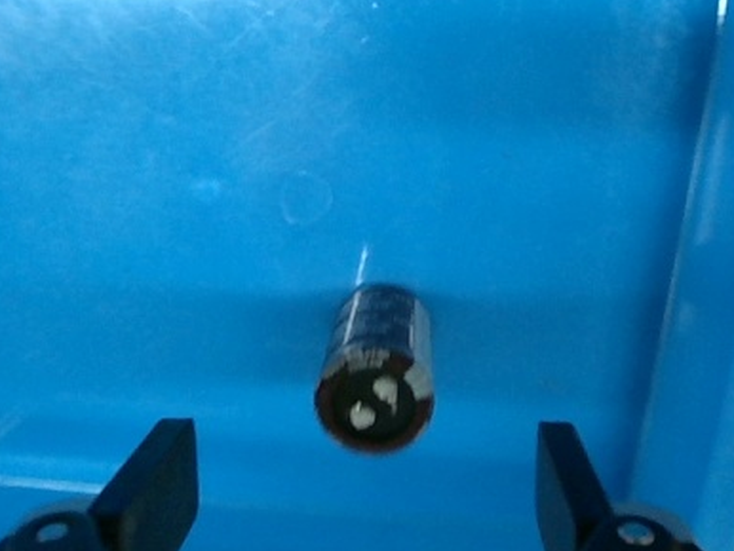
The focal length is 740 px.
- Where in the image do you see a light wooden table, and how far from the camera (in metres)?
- not found
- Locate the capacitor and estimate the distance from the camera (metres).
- (377,392), 0.184 m
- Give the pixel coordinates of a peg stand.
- peg stand not visible
